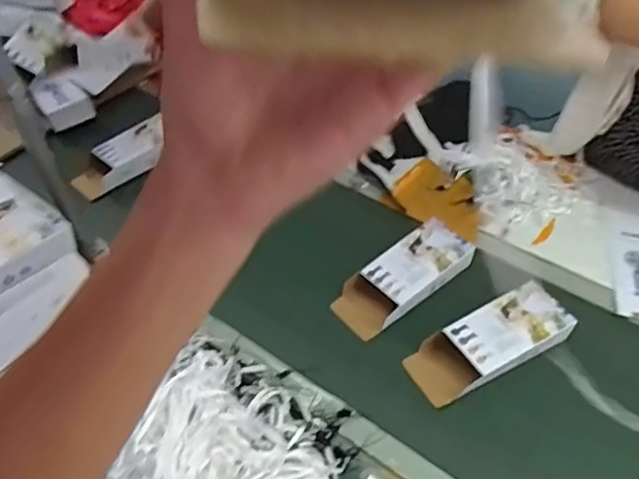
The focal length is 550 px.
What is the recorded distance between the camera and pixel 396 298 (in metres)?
0.883

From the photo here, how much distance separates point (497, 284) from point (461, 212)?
0.173m

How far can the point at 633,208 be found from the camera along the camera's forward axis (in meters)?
1.038

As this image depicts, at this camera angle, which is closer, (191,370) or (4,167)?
(191,370)

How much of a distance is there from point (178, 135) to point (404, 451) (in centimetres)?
66.5

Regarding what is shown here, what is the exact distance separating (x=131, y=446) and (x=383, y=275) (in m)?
0.457

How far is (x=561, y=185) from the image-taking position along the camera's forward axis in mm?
1076

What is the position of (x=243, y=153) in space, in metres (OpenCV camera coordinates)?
(-0.030, -0.034, 0.216)

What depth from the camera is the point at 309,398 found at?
0.806 meters

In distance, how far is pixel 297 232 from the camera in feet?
3.185

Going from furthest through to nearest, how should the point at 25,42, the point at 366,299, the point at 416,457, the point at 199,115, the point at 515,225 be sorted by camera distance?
the point at 25,42 > the point at 515,225 > the point at 366,299 > the point at 416,457 > the point at 199,115

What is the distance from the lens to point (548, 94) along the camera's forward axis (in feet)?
4.035

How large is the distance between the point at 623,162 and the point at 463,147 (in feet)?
0.978

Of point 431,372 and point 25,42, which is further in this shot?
point 25,42

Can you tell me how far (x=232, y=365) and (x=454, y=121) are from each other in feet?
2.178

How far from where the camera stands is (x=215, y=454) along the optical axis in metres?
0.630

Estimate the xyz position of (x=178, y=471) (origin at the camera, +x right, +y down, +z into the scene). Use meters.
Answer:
(-0.159, 0.262, 0.617)

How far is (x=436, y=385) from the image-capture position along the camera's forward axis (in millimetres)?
812

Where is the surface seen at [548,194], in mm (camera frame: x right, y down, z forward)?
(441, -86, 1062)

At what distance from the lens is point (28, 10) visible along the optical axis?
134.4 cm

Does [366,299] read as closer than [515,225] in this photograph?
Yes

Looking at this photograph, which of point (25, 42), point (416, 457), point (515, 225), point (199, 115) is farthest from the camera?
point (25, 42)

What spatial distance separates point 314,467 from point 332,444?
7.4 centimetres
